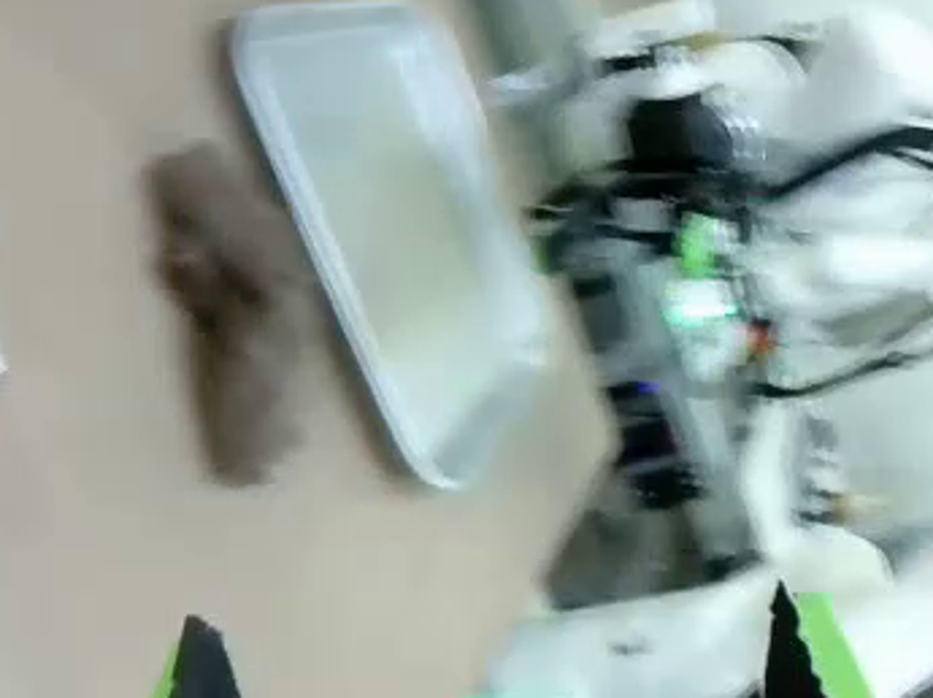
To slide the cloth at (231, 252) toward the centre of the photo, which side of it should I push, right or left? Left
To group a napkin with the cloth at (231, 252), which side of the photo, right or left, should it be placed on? Left
